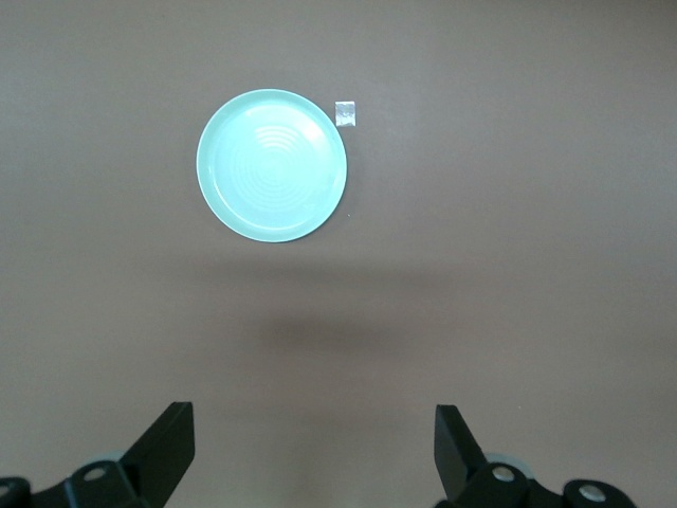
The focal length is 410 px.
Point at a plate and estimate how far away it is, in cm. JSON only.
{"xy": [271, 152], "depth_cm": 51.1}
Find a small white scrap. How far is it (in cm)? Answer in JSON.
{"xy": [346, 106], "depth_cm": 50.4}
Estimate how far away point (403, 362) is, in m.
0.568
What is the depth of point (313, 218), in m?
0.523
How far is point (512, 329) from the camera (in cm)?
56.0
